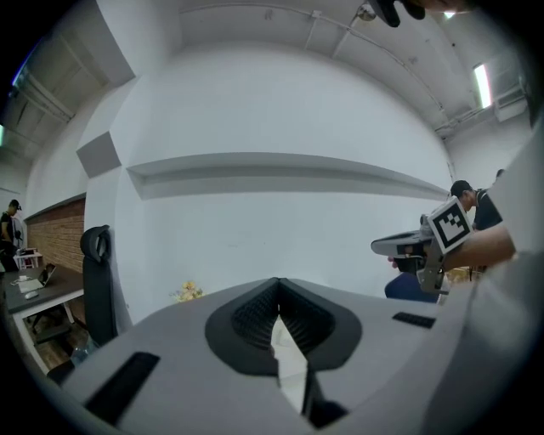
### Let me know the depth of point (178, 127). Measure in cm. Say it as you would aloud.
Fifty-one centimetres

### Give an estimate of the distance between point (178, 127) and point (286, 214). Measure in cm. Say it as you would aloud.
Seventy-eight centimetres

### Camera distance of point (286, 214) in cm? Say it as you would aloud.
Seventy-four centimetres

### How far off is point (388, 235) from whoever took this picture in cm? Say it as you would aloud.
Eighty-eight centimetres

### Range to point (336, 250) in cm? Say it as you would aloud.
Seventy-seven centimetres

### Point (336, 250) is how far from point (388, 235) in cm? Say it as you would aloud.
Fifty-nine centimetres

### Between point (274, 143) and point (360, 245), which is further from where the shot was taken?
Point (360, 245)

